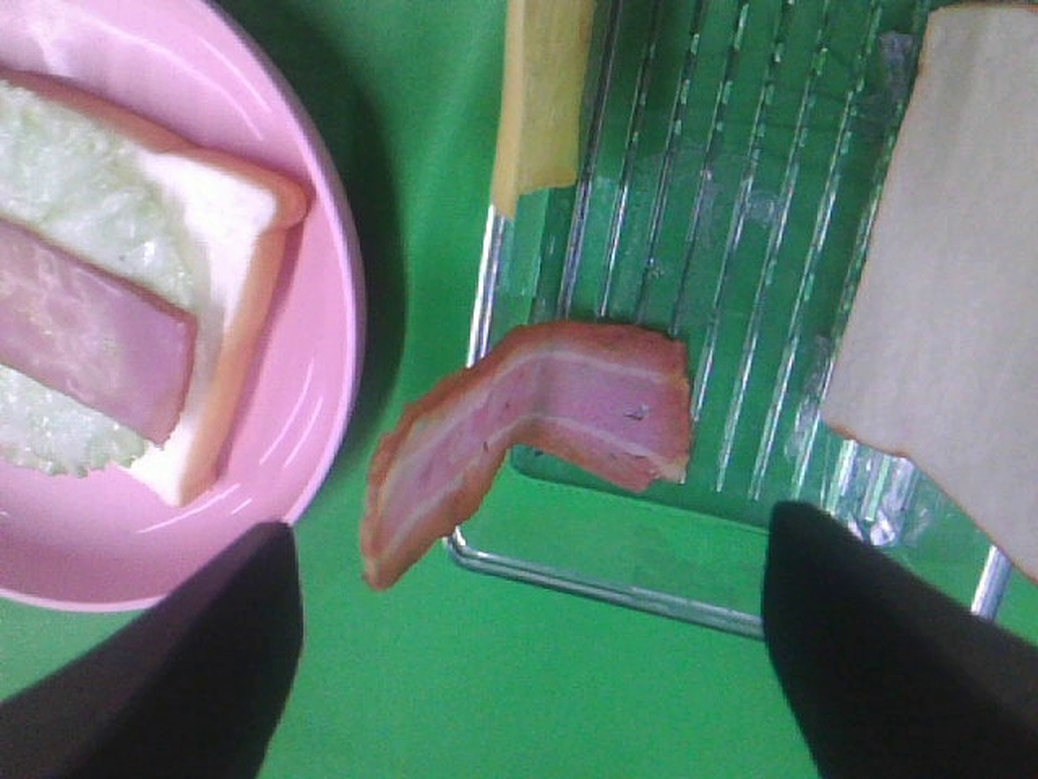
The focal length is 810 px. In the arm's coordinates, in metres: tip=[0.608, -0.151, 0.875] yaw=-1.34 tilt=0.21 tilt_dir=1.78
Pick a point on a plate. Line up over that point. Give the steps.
Plate: at (88, 544)
Where the gripper would land: (601, 323)
Gap right in the image ≈ -0.167 m
Gap up in the image ≈ -0.086 m
Image right, in the arm's axes = (cos(yaw), sin(yaw)) = (cos(-1.34), sin(-1.34)) = (0.229, -0.973)
Image up, in the arm's axes = (-sin(yaw), cos(yaw)) = (0.973, 0.229)
Move = gap right · image right + gap up · image up = -0.167 · (0.229, -0.973) + (-0.086) · (0.973, 0.229) = (-0.122, 0.143) m
Goal = tip + move = (0.608, -0.151) + (-0.122, 0.143) = (0.486, -0.008) m
Distance to move = √((-0.122)² + 0.143²) = 0.188 m
Lined up before moving (within 0.02 m)? 0.188 ≥ 0.02, so no
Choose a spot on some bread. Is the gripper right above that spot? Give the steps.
Bread: at (935, 374)
Where the gripper would land: (601, 323)
Gap right in the image ≈ 0.076 m
Gap up in the image ≈ 0.008 m (as if seen from straight overhead; perspective puts the point's pixel below the landing spot)
Image right, in the arm's axes = (cos(yaw), sin(yaw)) = (cos(-1.34), sin(-1.34)) = (0.229, -0.973)
Image up, in the arm's axes = (-sin(yaw), cos(yaw)) = (0.973, 0.229)
Move = gap right · image right + gap up · image up = 0.076 · (0.229, -0.973) + 0.008 · (0.973, 0.229) = (0.025, -0.072) m
Goal = tip + move = (0.608, -0.151) + (0.025, -0.072) = (0.633, -0.223) m
Distance to move = √(0.025² + (-0.072)²) = 0.076 m
Lined up (within 0.02 m)? 0.076 ≥ 0.02, so no
